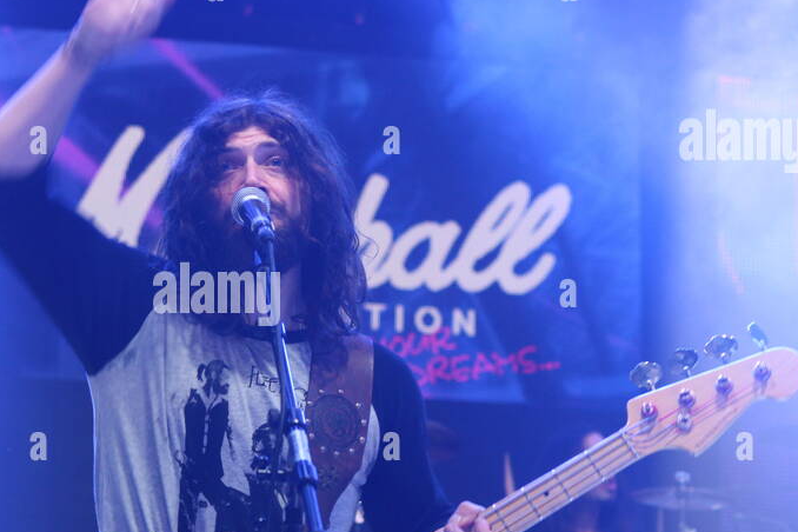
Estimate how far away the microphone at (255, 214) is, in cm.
326.8
